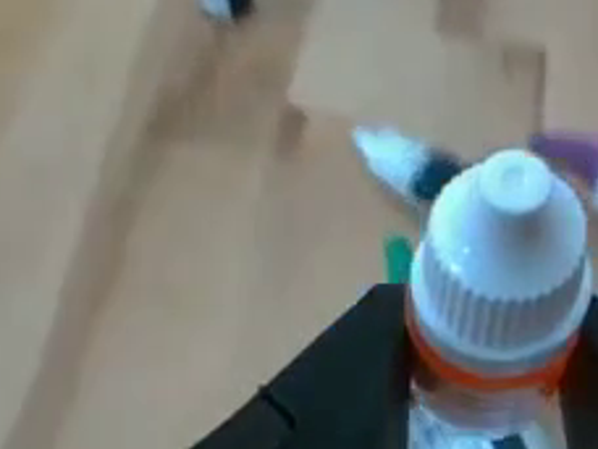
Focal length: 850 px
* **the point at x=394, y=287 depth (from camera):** 4.2 in
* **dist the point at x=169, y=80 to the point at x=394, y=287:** 8.2 in
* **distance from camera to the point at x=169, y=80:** 11.8 in
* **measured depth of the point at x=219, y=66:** 11.8 in
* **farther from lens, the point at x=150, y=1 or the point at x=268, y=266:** the point at x=150, y=1
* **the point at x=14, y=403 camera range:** 9.5 in
